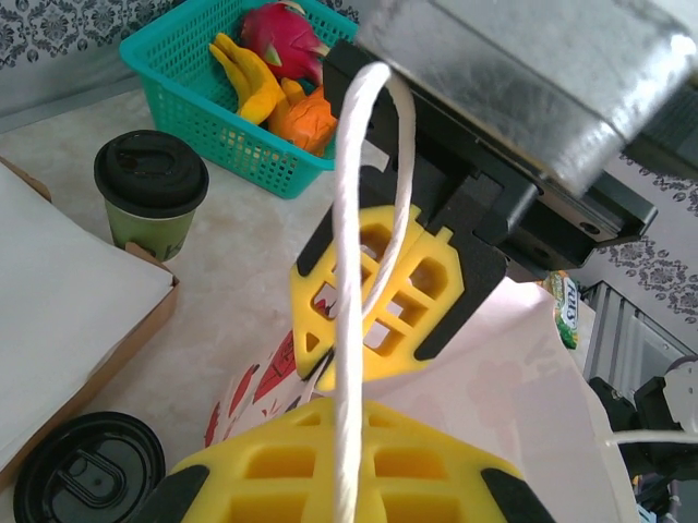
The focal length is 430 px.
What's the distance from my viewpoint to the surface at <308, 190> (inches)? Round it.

Roughly 23 inches from the viewpoint.

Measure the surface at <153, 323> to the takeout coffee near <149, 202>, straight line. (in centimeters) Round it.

~10 centimeters

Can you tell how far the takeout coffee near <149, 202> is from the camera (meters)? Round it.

The takeout coffee near <149, 202> sits about 0.33 meters away.

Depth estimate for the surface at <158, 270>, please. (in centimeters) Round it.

About 37 centimeters from the camera.

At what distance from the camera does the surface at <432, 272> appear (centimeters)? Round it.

It's about 13 centimeters away.

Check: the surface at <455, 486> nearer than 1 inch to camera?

No

